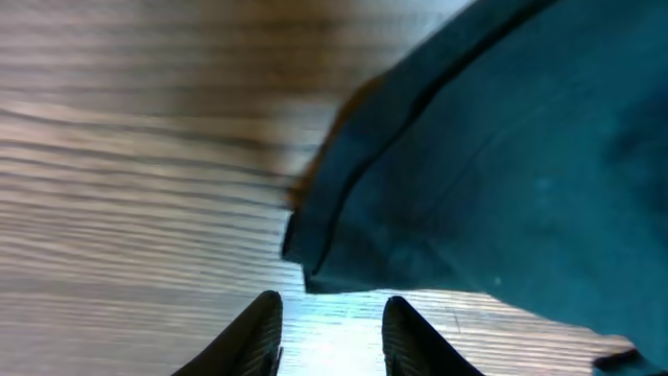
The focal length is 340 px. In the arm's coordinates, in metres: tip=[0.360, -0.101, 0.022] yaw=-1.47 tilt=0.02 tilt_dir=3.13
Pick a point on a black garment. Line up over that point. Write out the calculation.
Black garment: pixel (491, 187)
Going straight down, the gripper lands at: (333, 244)
Gap right in the image ≈ 0.052 m
Gap up in the image ≈ 0.023 m
Image right, in the arm's axes = (cos(yaw), sin(yaw)) = (cos(-1.47), sin(-1.47)) = (0.101, -0.995)
Image up, in the arm's axes = (-sin(yaw), cos(yaw)) = (0.995, 0.101)
Move = gap right × image right + gap up × image up = 0.052 × (0.101, -0.995) + 0.023 × (0.995, 0.101) = (0.028, -0.049) m
Goal = tip + move = (0.360, -0.101) + (0.028, -0.049) = (0.388, -0.150) m
Length of the move = √(0.028² + (-0.049)²) = 0.056 m
Lined up before the move (within 0.02 m)? 0.056 ≥ 0.02, so no
